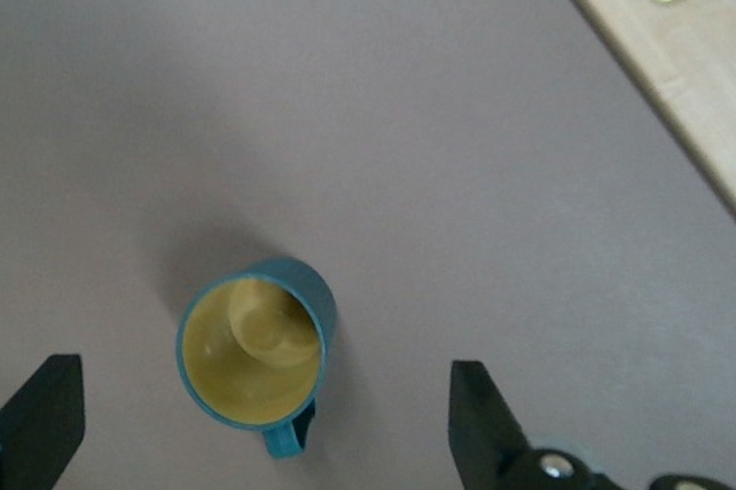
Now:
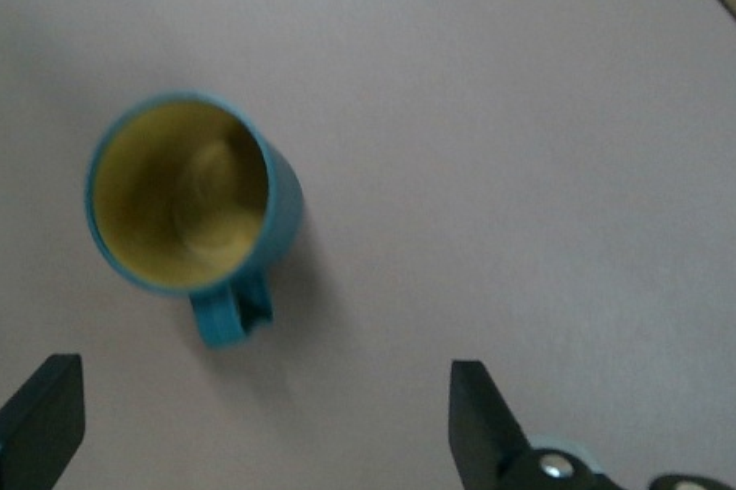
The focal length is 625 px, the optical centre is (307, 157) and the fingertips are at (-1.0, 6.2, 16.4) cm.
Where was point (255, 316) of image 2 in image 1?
[305, 422]
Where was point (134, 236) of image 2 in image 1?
[216, 382]
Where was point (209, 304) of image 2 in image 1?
[275, 432]
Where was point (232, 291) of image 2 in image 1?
[292, 423]
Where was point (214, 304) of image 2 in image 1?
[279, 432]
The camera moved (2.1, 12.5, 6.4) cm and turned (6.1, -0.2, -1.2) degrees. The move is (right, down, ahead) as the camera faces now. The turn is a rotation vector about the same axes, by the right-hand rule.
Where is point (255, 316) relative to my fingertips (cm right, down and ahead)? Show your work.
Same point in image 1: (305, 422)
Lens distortion: small
Without the rotation = (305, 422) rotated by (-6.1, 0.2, 1.2) degrees = (301, 504)
Parallax in y = 504 - 316 = 188 px
Pixels from centre = 504 - 157 = 347 px
Depth = (focal length * move down - pixels from centre * move ahead) / parallax = (625 * 12.5 - 347 * 6.4) / 188 = (7812.5 - 2220.8) / 188 = 5591.7 / 188 = 29.7 cm
Right of the camera = (x - centre x) * depth / focal length = (255 - 307) * 29.7 / 625 = -2.5 cm
Down from the camera = (y - centre y) * depth / focal length = (316 - 157) * 29.7 / 625 = 7.6 cm
From the fingertips = (right, down, depth) - fingertips = (-2.5, 7.6, 29.7) - (-1.0, 6.2, 16.4) = (-1.5, 1.4, 13.3) cm
Between the fingers? no
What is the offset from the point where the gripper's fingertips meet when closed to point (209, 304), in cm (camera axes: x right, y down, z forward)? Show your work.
Same point in image 1: (275, 432)
Lens distortion: small
Without the rotation = (275, 432) rotated by (-6.1, 0.2, 1.2) degrees = (269, 515)
Parallax in y = 515 - 304 = 211 px
Pixels from centre = 515 - 157 = 358 px
Depth = (focal length * move down - pixels from centre * move ahead) / parallax = (625 * 12.5 - 358 * 6.4) / 211 = (7812.5 - 2291.2) / 211 = 5521.3 / 211 = 26.2 cm
Right of the camera = (x - centre x) * depth / focal length = (209 - 307) * 26.2 / 625 = -4.1 cm
Down from the camera = (y - centre y) * depth / focal length = (304 - 157) * 26.2 / 625 = 6.2 cm
From the fingertips = (right, down, depth) - fingertips = (-4.1, 6.2, 26.2) - (-1.0, 6.2, 16.4) = (-3.1, 0.0, 9.8) cm
Between the fingers? no
